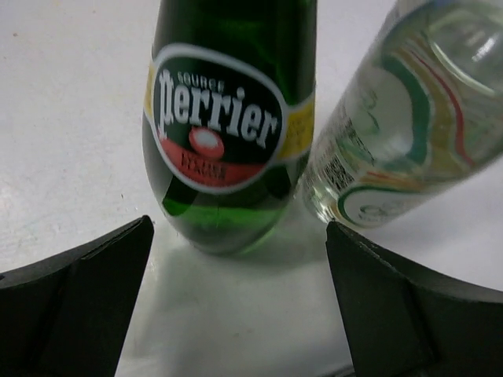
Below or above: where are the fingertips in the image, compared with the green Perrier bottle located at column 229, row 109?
below
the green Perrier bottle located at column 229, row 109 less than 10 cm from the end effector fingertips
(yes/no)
yes
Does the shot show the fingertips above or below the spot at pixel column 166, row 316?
above
